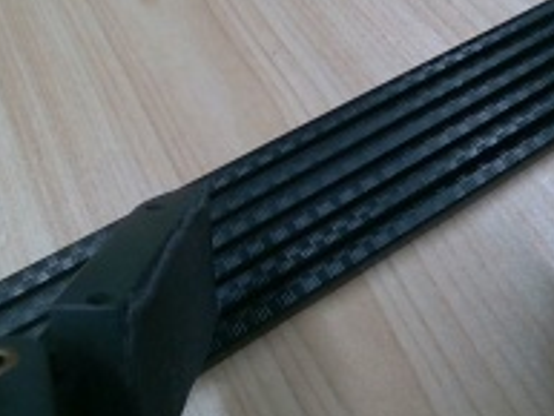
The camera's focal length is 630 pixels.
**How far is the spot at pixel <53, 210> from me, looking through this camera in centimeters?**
Estimated at 13.4 centimetres.

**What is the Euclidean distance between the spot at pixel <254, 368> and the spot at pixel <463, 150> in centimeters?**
It's about 5.7 centimetres.

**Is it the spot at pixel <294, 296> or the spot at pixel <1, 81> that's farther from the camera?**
Probably the spot at pixel <1, 81>.

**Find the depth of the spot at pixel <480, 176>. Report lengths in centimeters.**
Around 11.7 centimetres.

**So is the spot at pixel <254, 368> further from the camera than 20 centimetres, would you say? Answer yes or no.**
No.

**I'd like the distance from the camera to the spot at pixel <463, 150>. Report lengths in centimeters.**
Roughly 12.0 centimetres from the viewpoint.

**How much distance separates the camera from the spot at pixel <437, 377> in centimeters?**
About 10.3 centimetres.

